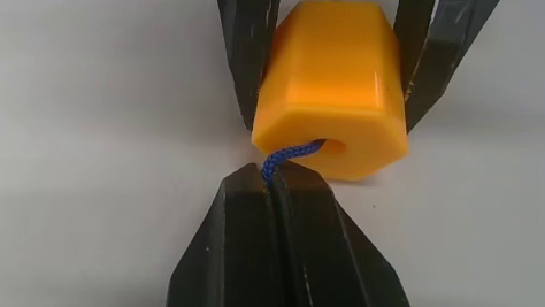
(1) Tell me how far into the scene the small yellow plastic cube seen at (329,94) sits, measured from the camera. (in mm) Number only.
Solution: 85
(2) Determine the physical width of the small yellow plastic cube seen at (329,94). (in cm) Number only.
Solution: 3
